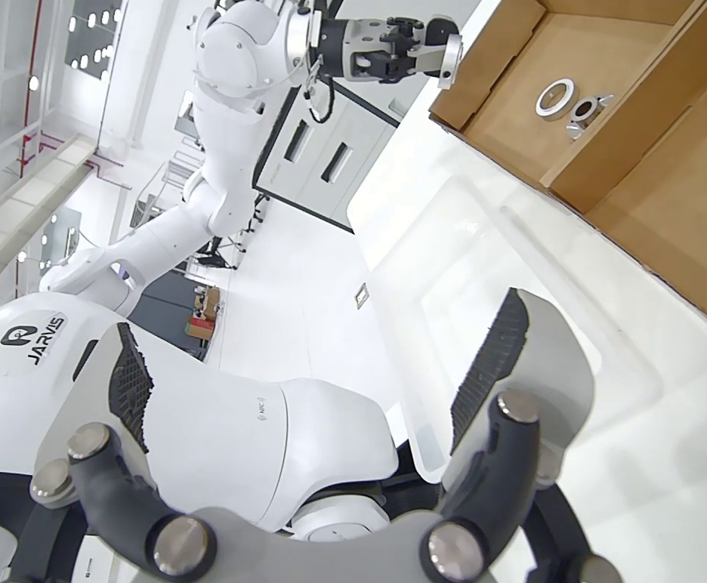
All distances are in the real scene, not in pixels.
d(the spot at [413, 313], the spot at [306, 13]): 16.2 in.
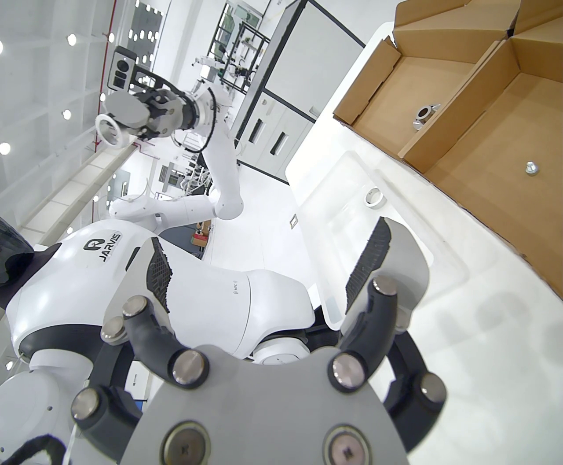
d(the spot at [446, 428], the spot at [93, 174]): 259.2 in.
